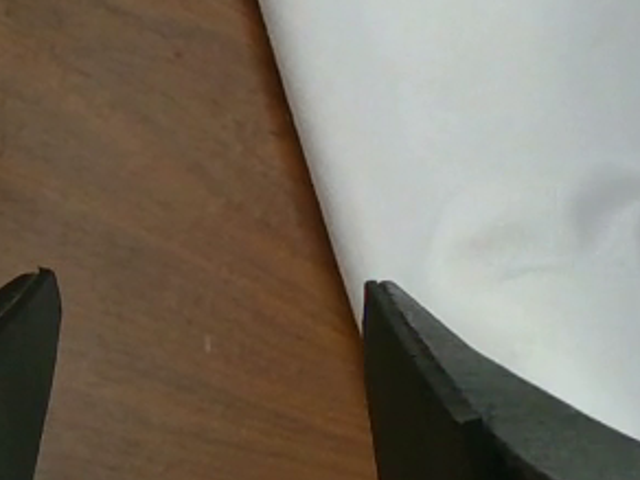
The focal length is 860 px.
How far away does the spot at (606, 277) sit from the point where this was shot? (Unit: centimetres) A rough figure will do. approximately 39 cm
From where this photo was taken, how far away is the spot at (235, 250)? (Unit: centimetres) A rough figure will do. approximately 28 cm
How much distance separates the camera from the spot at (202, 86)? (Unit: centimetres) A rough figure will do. approximately 26 cm
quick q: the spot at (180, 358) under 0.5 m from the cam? yep
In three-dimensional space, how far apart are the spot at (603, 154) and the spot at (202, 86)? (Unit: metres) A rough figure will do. approximately 0.19 m
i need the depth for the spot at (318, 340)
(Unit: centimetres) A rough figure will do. approximately 31 cm
